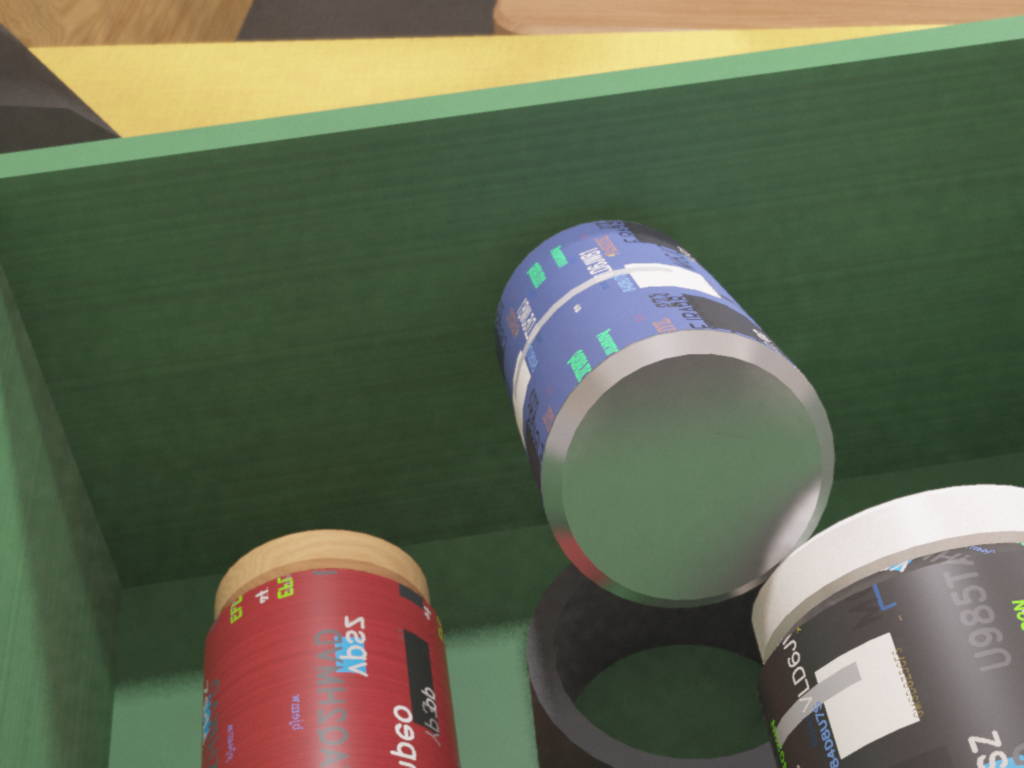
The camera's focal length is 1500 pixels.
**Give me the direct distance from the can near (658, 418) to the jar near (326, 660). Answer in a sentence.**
In the real scene, the can near (658, 418) and the jar near (326, 660) are separated by 12.7 cm, point to point.

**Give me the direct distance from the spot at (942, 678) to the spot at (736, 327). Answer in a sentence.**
In the real scene, the spot at (942, 678) and the spot at (736, 327) are separated by 8.7 cm, point to point.

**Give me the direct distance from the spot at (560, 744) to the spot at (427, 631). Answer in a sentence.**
In the real scene, the spot at (560, 744) and the spot at (427, 631) are separated by 5.0 cm, point to point.

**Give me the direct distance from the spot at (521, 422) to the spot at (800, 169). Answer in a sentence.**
In the real scene, the spot at (521, 422) and the spot at (800, 169) are separated by 13.1 cm, point to point.

